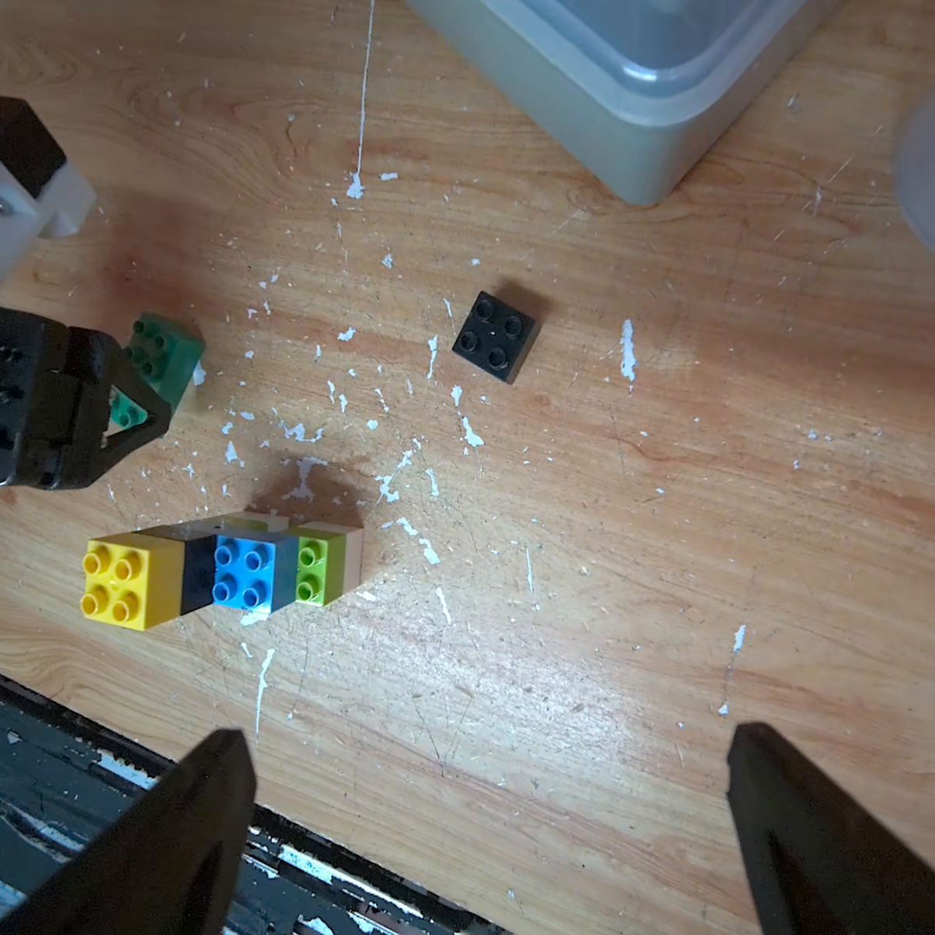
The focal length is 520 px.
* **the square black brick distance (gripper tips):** 19.3cm.
